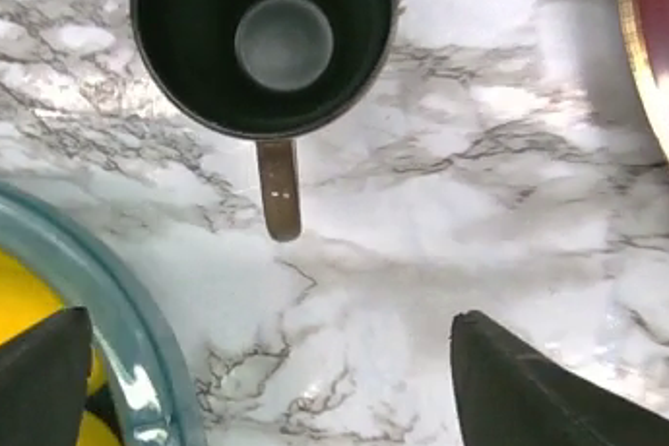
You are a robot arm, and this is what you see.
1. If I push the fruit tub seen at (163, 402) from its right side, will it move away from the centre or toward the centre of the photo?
away from the centre
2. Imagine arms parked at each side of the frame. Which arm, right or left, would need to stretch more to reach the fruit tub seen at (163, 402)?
right
